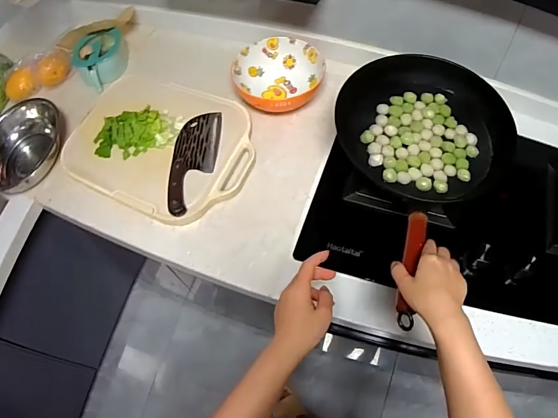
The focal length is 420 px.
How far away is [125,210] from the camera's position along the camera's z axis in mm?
821

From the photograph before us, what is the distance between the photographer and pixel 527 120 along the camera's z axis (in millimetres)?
821

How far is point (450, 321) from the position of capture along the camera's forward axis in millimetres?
419

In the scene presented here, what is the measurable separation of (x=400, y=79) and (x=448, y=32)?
221 mm

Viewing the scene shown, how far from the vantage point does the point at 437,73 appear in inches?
30.02

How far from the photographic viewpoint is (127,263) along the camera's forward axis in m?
1.454

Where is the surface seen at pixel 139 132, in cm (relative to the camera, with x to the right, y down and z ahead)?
(-30.6, -16.0, 85.3)

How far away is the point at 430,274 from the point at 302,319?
16.0 centimetres

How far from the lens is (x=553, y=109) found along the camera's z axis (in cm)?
83.1

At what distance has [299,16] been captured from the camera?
914 millimetres

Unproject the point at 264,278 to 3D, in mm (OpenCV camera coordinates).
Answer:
(-28, 126, 746)

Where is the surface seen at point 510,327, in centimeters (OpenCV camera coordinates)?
(42.0, 23.0, 65.8)

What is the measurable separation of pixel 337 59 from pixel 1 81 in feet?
3.189

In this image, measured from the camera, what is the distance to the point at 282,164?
0.851 metres

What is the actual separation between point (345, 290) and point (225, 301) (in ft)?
2.955

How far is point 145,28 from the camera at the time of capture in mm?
1077

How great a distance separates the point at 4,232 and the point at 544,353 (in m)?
1.177
